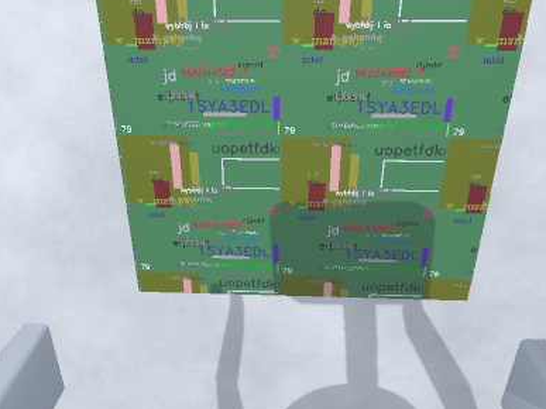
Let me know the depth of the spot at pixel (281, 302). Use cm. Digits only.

25.2

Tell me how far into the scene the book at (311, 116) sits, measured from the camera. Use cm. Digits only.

17.3

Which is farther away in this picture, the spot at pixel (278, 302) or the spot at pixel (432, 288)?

spot at pixel (278, 302)

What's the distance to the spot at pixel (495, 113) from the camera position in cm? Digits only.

17.0

